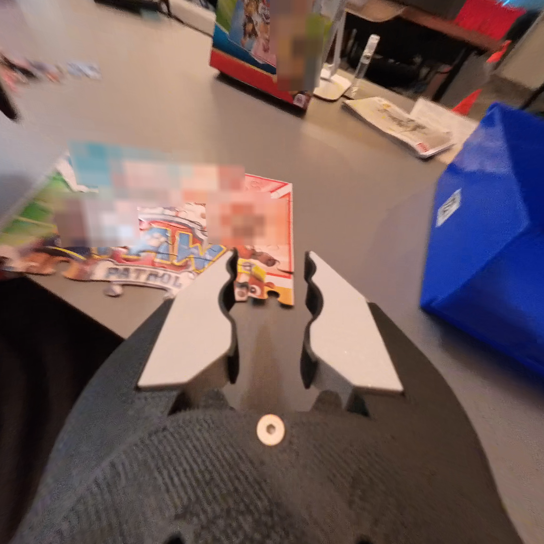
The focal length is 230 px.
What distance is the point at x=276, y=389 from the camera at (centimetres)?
It's roughly 15.3 cm from the lens.
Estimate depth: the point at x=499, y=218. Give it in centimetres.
It's about 15.7 cm away.
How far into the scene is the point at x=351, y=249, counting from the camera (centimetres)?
Close to 23.9 cm.
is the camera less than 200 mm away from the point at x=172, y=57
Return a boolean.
false
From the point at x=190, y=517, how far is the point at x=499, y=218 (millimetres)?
The distance is about 221 mm.
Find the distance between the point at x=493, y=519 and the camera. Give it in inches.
Estimated at 1.6 in.
